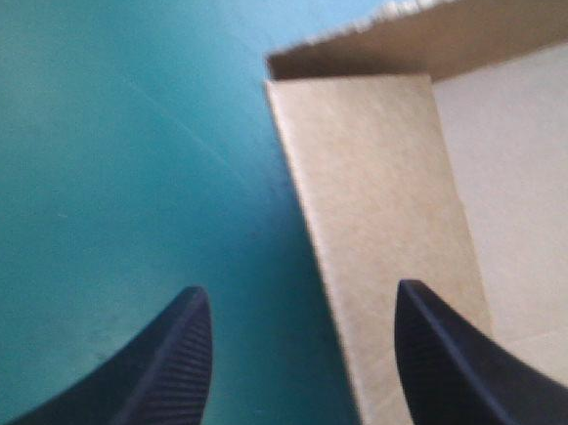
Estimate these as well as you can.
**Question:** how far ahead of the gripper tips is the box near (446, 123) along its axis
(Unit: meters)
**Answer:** 0.14

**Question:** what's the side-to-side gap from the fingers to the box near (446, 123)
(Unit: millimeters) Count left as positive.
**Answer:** -75

